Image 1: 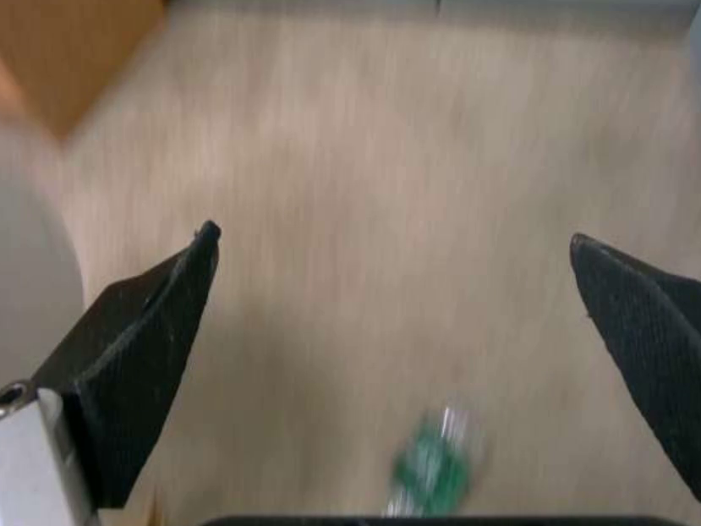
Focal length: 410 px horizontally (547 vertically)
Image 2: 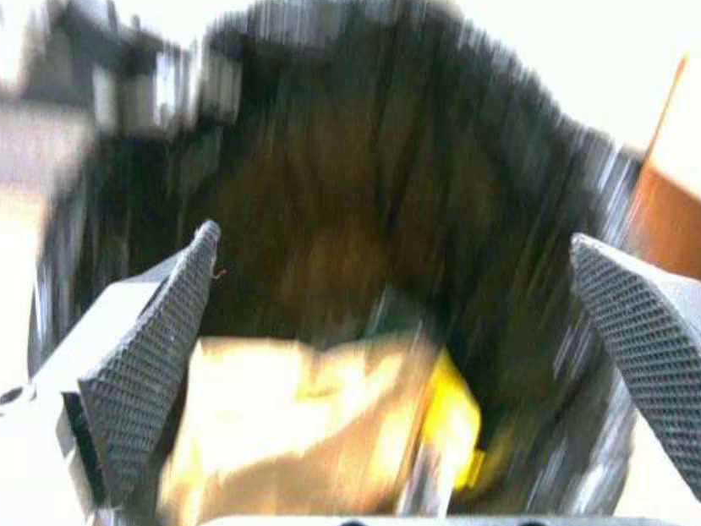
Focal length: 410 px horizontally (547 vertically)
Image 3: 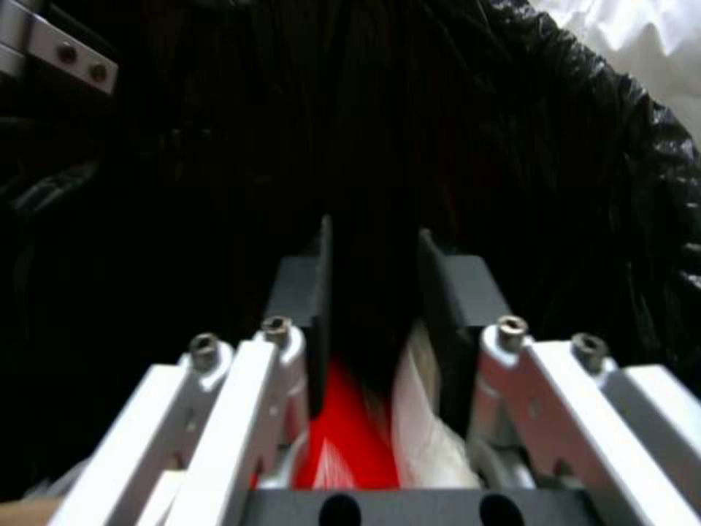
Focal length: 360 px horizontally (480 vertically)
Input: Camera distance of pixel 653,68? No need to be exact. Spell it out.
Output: thirty-two centimetres
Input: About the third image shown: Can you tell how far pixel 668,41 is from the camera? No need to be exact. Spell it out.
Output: thirty-one centimetres
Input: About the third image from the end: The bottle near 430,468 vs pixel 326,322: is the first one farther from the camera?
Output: no
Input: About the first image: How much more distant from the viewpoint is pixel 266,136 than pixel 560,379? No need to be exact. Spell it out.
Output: twenty centimetres
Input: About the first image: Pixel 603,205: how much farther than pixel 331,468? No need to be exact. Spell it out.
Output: ten centimetres
